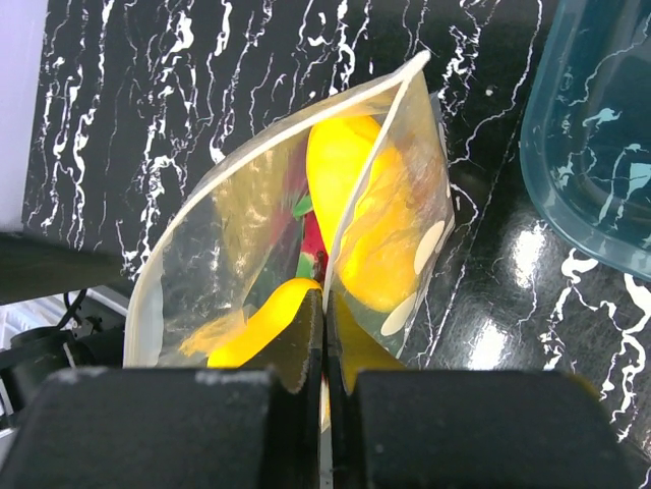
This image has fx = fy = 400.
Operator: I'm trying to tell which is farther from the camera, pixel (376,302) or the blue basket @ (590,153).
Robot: blue basket @ (590,153)
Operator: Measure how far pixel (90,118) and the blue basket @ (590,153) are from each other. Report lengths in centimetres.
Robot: 54.1
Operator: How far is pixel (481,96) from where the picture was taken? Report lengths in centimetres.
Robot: 31.5
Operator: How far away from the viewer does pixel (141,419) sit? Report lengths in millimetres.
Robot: 31
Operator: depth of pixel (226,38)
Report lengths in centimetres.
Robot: 40.6
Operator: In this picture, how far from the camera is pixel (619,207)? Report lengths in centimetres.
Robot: 28.5
